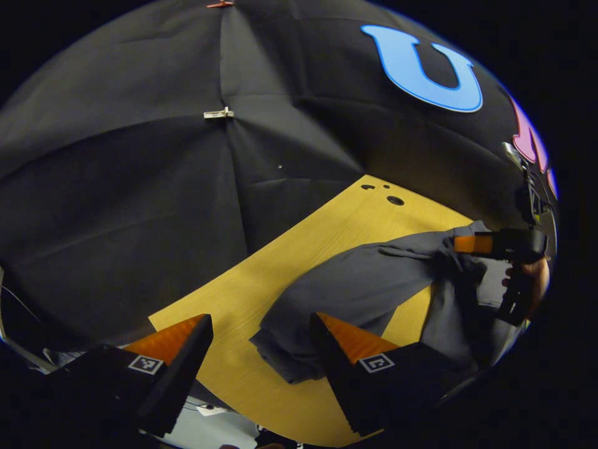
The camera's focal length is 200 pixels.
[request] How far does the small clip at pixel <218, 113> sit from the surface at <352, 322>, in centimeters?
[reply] Close to 62.3 cm.
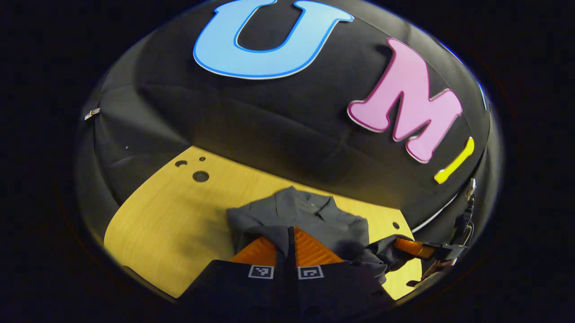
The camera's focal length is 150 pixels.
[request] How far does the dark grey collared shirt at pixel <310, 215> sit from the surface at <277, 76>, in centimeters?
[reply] Close to 41.3 cm.
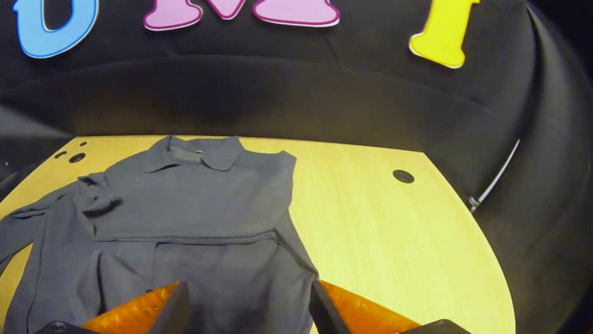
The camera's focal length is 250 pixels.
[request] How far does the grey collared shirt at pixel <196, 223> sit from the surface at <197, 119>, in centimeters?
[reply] Close to 32.9 cm.
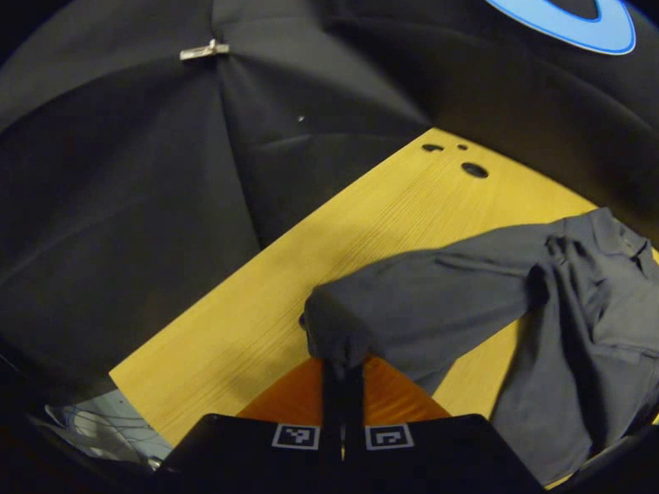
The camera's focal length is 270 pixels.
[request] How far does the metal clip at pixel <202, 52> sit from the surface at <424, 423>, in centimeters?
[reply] Close to 60.6 cm.
